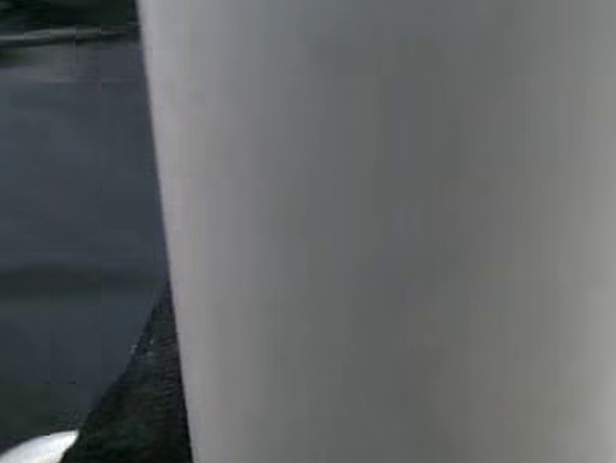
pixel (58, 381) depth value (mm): 250
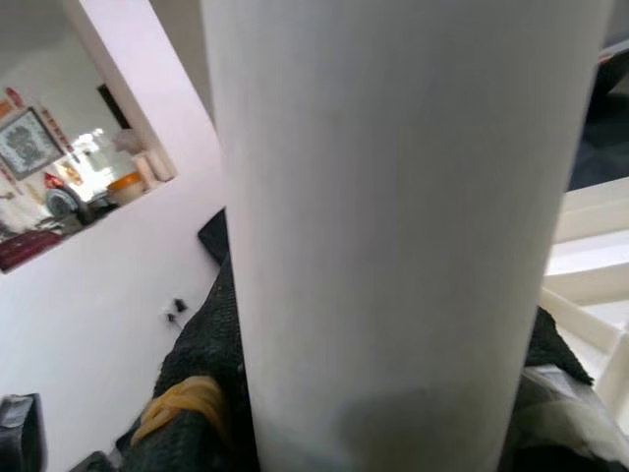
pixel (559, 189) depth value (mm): 50
